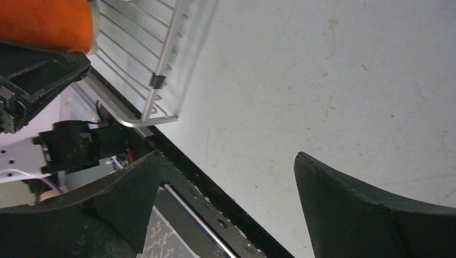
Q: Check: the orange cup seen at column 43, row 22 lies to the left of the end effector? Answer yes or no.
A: Yes.
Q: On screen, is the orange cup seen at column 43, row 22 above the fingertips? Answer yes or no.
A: Yes.
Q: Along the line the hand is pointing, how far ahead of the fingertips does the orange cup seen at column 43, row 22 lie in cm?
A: Moving straight along its axis, the tool tip reaches the level of the orange cup seen at column 43, row 22 after 14.4 centimetres.
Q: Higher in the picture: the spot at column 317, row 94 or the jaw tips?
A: The spot at column 317, row 94 is higher in the picture.
